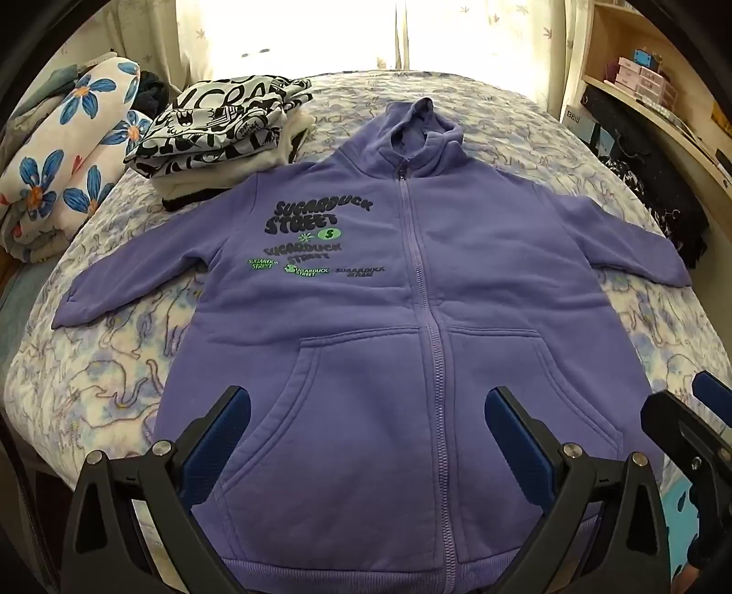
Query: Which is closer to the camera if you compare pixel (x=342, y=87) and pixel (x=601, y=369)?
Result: pixel (x=601, y=369)
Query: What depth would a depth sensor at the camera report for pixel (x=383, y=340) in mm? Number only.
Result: 225
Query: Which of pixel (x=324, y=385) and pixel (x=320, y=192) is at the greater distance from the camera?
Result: pixel (x=320, y=192)
